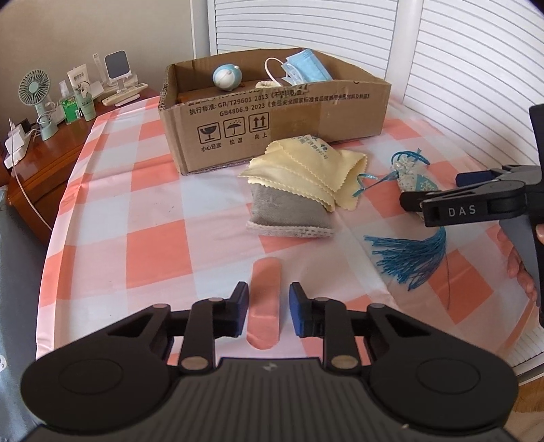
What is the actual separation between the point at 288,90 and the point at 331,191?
0.333ft

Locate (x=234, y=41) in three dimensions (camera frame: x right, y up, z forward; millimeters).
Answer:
(-131, 635, 735)

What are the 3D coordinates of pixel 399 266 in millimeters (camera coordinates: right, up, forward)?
(97, -34, 175)

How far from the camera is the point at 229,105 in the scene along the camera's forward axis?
0.205 m

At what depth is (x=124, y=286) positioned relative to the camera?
0.536 feet

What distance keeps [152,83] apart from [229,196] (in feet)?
2.863

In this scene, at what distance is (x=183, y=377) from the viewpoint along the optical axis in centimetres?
5.0

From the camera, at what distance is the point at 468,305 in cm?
14.8

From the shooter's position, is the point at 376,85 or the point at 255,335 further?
the point at 376,85

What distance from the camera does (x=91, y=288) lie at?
6.24 inches

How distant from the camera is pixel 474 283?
0.161 m

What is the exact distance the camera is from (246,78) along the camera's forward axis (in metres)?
0.408

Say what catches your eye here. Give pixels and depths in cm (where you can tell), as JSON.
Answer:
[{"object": "sachet", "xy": [414, 179], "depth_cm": 22.0}, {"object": "pink plaster strip", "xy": [265, 288], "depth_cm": 15.3}, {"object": "small fan", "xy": [35, 91]}, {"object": "wooden bedside table", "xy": [43, 156]}, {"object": "grey pouch", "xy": [285, 214], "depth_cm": 19.3}, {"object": "blue mask", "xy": [307, 67], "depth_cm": 28.3}]

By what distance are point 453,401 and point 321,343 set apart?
0.111m

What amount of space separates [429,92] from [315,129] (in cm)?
32.4

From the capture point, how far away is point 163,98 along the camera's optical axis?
0.205 metres

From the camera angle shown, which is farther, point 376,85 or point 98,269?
point 376,85

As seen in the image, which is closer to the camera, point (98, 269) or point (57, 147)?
point (98, 269)
